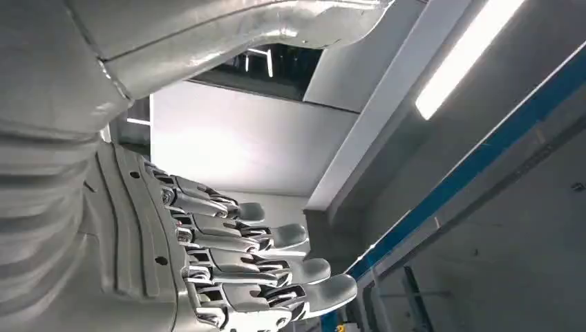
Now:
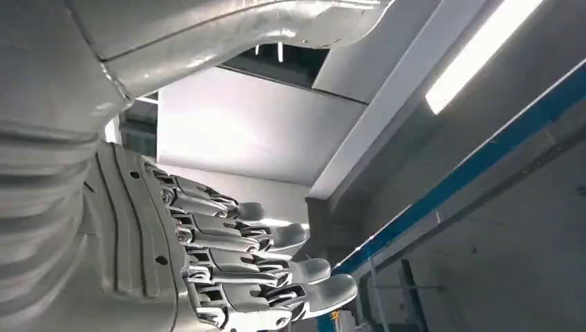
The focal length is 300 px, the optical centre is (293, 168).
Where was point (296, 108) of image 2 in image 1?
[288, 121]
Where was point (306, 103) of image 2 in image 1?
[298, 115]
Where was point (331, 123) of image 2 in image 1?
[324, 134]
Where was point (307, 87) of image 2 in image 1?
[298, 100]
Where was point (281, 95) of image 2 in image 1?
[273, 109]
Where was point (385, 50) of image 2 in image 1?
[373, 60]
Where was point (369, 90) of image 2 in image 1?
[360, 99]
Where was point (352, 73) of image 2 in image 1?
[341, 84]
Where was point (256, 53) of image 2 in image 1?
[246, 70]
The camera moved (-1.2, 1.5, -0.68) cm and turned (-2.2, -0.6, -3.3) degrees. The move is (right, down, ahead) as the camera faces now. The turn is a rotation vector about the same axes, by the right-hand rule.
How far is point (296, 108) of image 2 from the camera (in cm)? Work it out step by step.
Same point in image 1: (288, 121)
Lens distortion: small
Without the rotation = (288, 121) rotated by (2.2, 0.6, 3.3) degrees = (294, 109)
Parallax in x = 294 - 296 = -2 px, too small to triangulate
Depth ≈ 312.8 cm
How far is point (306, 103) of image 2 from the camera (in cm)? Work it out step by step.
Same point in image 1: (298, 115)
Lens distortion: small
Without the rotation = (298, 115) rotated by (2.2, 0.6, 3.3) degrees = (305, 103)
Parallax in x = 305 - 306 = -1 px, too small to triangulate
Depth ≈ 309.1 cm
